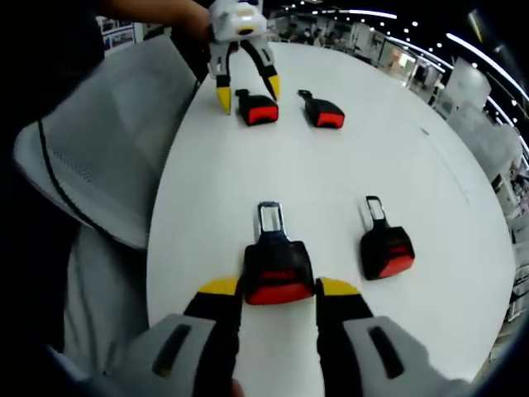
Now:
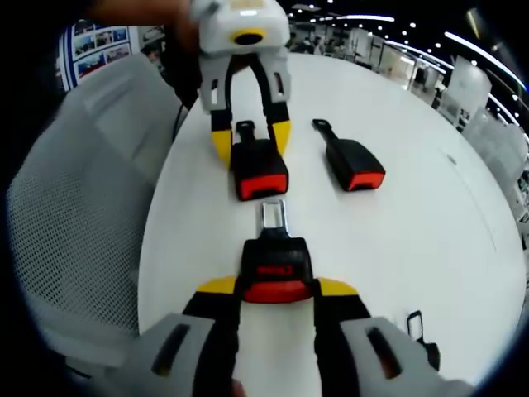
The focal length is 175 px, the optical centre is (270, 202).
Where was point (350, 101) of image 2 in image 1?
[333, 81]
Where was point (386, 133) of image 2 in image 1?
[359, 103]
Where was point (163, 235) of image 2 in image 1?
[186, 148]
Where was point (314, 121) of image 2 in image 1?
[299, 91]
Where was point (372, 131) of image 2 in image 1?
[347, 100]
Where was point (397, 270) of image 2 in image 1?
[356, 175]
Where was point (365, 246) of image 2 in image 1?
[329, 156]
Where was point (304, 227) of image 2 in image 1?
[285, 142]
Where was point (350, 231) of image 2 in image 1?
[318, 147]
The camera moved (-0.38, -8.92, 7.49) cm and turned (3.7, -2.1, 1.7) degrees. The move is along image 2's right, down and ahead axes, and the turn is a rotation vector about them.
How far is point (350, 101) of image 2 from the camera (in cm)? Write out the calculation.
Match in image 1: (333, 81)
Lens distortion: too large to triangulate
Estimated depth: about 35.1 cm
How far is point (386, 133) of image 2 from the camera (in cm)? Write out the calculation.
Match in image 1: (359, 103)
Lens distortion: too large to triangulate
Estimated depth: about 26.5 cm
